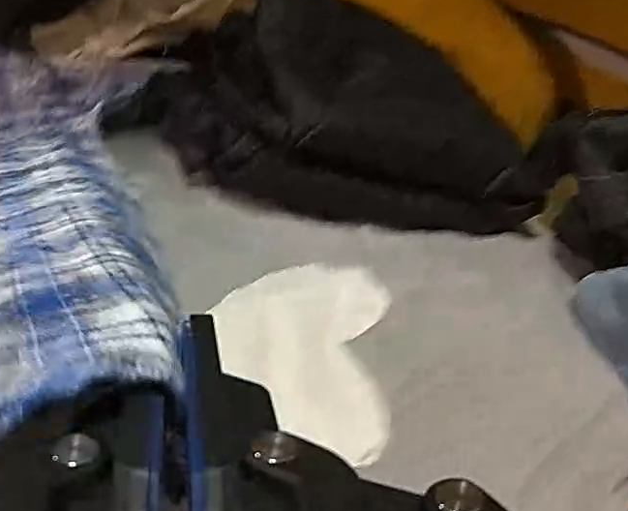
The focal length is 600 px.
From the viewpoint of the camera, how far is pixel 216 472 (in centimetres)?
8.1

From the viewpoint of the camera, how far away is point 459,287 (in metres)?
0.374

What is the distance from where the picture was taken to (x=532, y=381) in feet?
1.004

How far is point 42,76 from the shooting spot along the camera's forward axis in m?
0.541

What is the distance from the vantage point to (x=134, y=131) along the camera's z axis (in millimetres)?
486

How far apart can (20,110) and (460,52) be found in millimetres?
429

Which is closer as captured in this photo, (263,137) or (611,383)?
(611,383)

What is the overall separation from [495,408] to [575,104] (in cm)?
52.8

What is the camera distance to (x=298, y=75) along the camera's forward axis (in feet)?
1.321

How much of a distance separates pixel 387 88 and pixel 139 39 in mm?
436

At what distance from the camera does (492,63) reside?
1.866 ft

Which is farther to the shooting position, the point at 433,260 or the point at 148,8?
the point at 148,8

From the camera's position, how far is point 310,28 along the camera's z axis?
1.367ft

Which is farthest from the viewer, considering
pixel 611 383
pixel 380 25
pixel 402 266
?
pixel 380 25

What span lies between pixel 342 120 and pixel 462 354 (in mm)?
173

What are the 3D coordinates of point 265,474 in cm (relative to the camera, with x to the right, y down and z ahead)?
(-0.5, 3.0, 7.9)

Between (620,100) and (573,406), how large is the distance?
18.86 inches

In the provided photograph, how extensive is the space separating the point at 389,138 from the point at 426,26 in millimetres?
266

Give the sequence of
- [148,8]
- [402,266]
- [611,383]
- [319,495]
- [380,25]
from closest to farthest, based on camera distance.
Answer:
1. [319,495]
2. [611,383]
3. [402,266]
4. [380,25]
5. [148,8]

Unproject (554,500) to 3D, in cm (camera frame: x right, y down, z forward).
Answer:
(11.2, 10.9, 23.5)

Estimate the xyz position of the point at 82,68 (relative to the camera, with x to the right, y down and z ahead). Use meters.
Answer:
(-0.269, -0.221, 0.639)

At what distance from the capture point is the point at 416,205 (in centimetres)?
43.0

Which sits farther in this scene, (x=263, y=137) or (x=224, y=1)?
(x=224, y=1)
